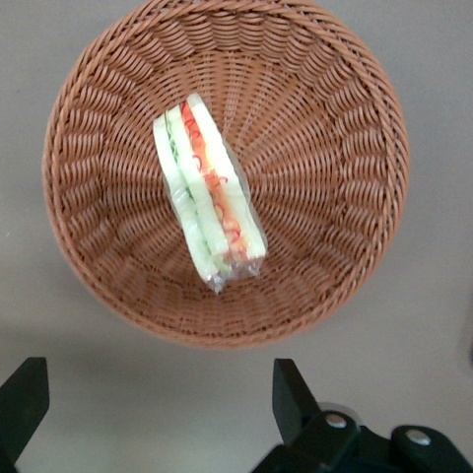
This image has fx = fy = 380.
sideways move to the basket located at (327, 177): 13cm to the right.
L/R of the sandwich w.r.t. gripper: Right.
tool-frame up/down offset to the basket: 8cm up.
